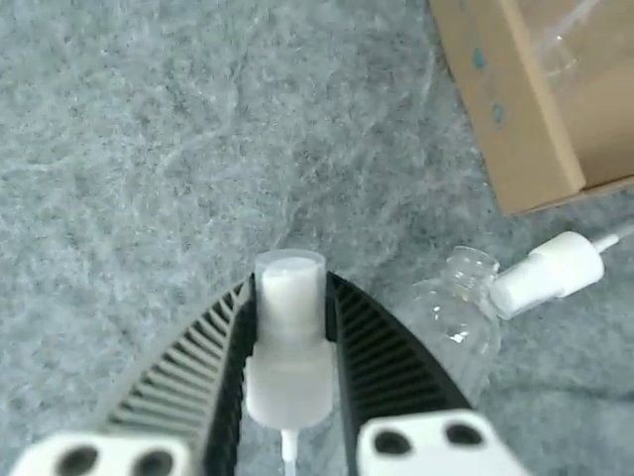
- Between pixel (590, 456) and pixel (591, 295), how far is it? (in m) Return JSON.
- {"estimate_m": 0.066}
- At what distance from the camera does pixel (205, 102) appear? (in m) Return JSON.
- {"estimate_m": 0.207}
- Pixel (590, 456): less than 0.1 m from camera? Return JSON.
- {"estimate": false}
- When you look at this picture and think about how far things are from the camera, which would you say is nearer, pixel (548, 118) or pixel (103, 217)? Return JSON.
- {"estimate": "pixel (548, 118)"}
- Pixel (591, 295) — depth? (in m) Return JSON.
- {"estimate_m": 0.191}
